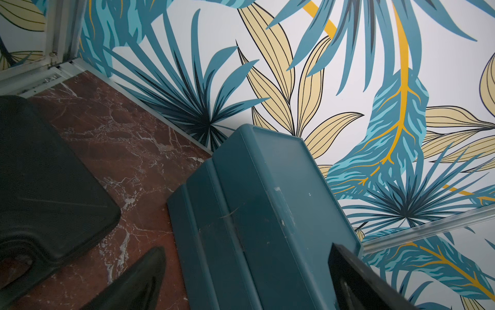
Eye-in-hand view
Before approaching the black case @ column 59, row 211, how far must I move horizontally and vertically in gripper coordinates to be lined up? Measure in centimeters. It's 19.6cm left and 4.3cm down.
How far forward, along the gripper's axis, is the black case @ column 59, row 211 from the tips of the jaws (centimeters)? The black case @ column 59, row 211: 7.4cm.
